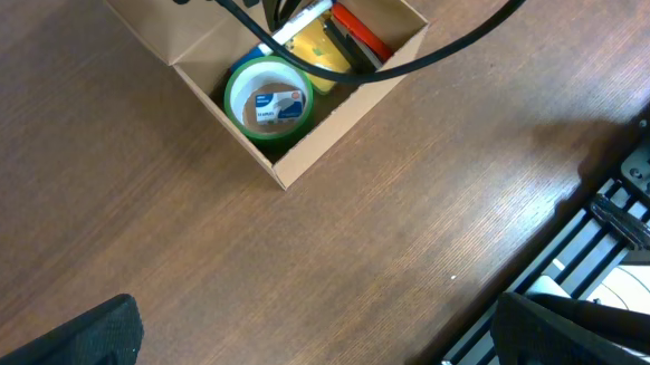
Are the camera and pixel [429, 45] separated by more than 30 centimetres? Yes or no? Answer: Yes.
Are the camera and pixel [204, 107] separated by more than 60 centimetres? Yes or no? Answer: No.
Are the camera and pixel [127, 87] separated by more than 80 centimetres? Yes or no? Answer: No.
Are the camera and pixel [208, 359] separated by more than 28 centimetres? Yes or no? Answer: Yes.
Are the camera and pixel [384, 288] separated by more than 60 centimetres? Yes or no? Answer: No.
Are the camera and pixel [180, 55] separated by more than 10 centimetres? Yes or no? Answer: Yes.
